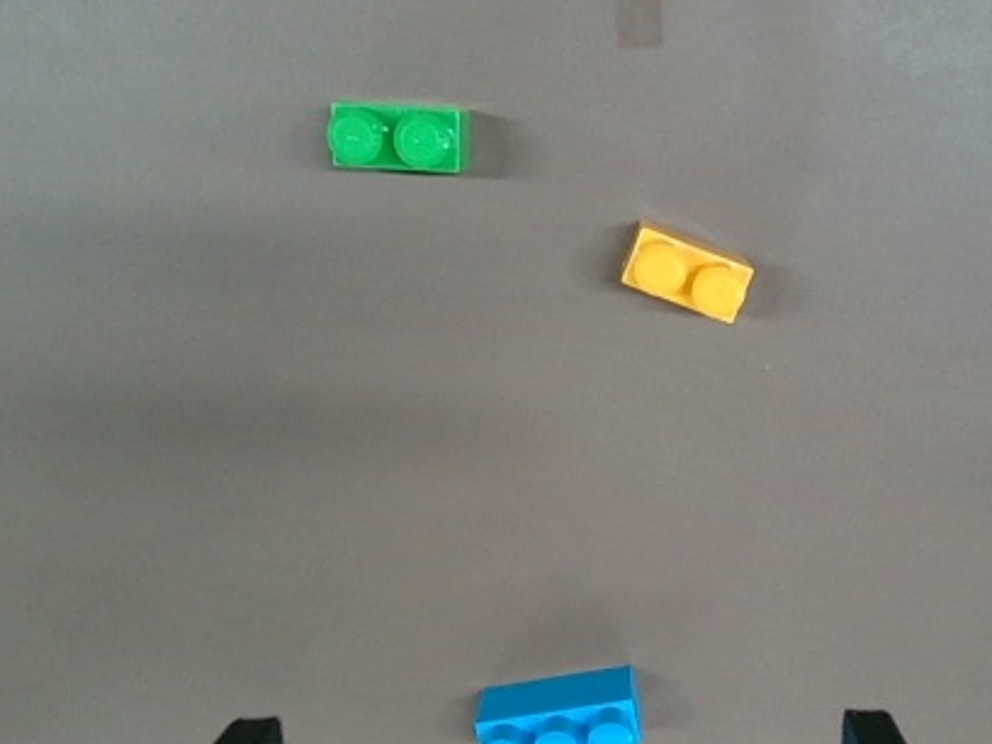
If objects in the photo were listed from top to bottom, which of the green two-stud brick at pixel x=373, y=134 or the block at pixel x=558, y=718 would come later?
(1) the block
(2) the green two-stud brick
1

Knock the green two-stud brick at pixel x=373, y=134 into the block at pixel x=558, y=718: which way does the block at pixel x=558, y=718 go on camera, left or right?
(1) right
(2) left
1

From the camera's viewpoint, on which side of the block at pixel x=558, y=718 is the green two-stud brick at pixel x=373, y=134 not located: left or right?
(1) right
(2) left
1

